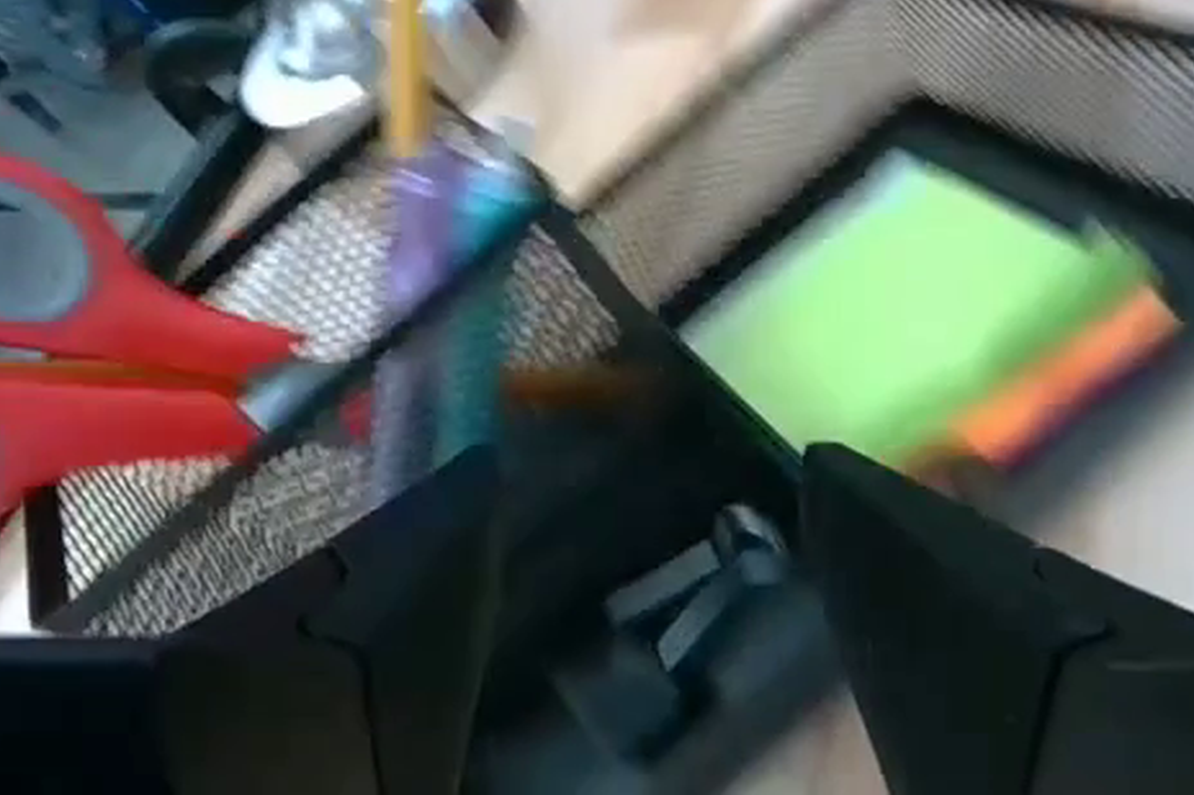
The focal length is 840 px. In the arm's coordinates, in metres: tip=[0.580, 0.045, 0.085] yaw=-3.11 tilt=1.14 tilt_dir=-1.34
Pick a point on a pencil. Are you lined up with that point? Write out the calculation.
Pencil: pixel (400, 9)
Spot straight below the gripper: (790, 674)
Error right in the image ~ -0.014 m
Error up in the image ~ 0.048 m
Image right, in the arm's axes = (cos(yaw), sin(yaw)) = (cos(-3.11), sin(-3.11)) = (-1.000, -0.032)
Image up, in the arm's axes = (-sin(yaw), cos(yaw)) = (0.032, -1.000)
Move = error right * image right + error up * image up = -0.014 * (-1.000, -0.032) + 0.048 * (0.032, -1.000) = (0.016, -0.048) m
Target = tip + move = (0.580, 0.045) + (0.016, -0.048) = (0.596, -0.003) m
Distance to move = sqrt(0.016**2 + (-0.048)**2) = 0.051 m
Lined up (within 0.02 m)? 0.051 >= 0.02, so no
